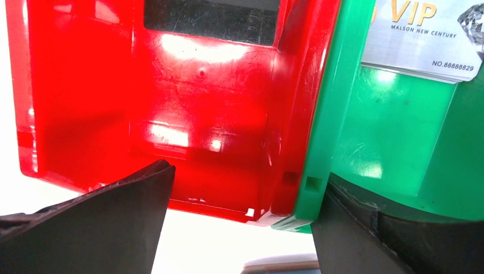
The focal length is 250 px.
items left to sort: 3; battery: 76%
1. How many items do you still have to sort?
3 items.
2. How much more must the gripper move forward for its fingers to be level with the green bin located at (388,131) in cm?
3.2 centimetres
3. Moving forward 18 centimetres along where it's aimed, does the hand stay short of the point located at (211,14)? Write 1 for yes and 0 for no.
0
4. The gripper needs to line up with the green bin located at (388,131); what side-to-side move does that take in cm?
10.7 centimetres to the right
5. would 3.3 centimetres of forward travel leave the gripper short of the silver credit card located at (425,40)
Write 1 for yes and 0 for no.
1
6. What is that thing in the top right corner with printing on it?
It is a pale card with VIP printed on it.
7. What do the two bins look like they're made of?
They seem to be made of shiny plastic.
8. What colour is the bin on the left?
Bright red.
